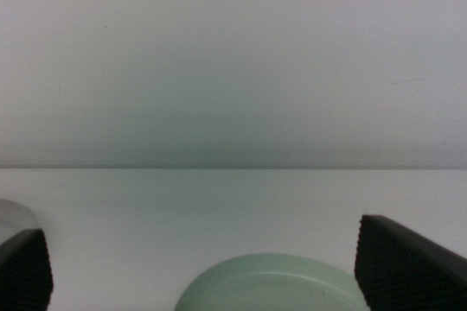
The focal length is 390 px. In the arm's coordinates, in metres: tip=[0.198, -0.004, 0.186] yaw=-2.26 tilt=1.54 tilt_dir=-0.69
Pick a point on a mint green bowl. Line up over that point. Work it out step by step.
Mint green bowl: pixel (258, 282)
Where the gripper would land: below the image
Offset right in the image ≈ 0.064 m
Offset up in the image ≈ 0.224 m
Image right, in the arm's axes = (cos(yaw), sin(yaw)) = (cos(-2.26), sin(-2.26)) = (-0.636, -0.772)
Image up, in the arm's axes = (-sin(yaw), cos(yaw)) = (0.772, -0.636)
Move = offset right * image right + offset up * image up = 0.064 * (-0.636, -0.772) + 0.224 * (0.772, -0.636) = (0.132, -0.192) m
Goal = tip + move = (0.198, -0.004) + (0.132, -0.192) = (0.330, -0.196) m
Length of the move = sqrt(0.132^2 + (-0.192)^2) = 0.233 m
Lined up before the move (within 0.02 m)? 0.233 >= 0.02, so no
